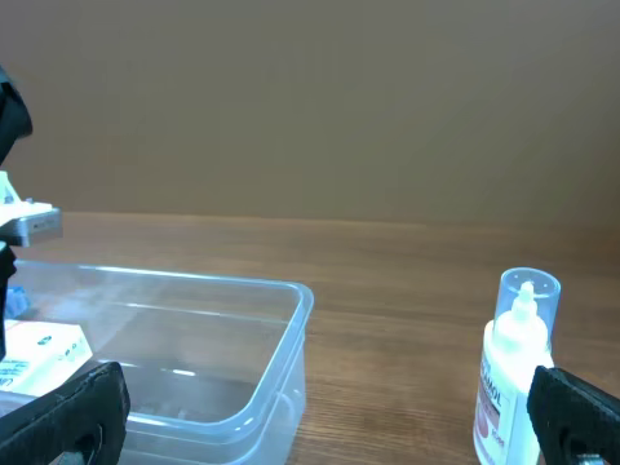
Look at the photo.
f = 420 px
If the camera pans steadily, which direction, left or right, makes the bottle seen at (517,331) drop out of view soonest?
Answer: Left
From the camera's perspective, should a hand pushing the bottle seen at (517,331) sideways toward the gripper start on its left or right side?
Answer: Right
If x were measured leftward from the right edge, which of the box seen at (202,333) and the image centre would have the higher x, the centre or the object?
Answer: The object
